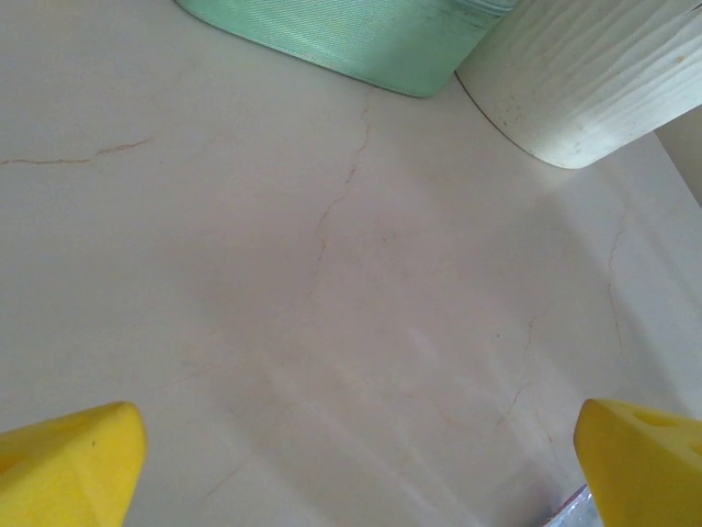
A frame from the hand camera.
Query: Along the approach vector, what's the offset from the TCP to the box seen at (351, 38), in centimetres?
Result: 25.2
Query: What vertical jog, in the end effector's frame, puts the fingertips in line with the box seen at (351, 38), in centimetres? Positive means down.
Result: -8.3
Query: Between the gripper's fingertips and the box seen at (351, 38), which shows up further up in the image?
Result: the box seen at (351, 38)
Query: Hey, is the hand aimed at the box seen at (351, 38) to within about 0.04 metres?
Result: nope
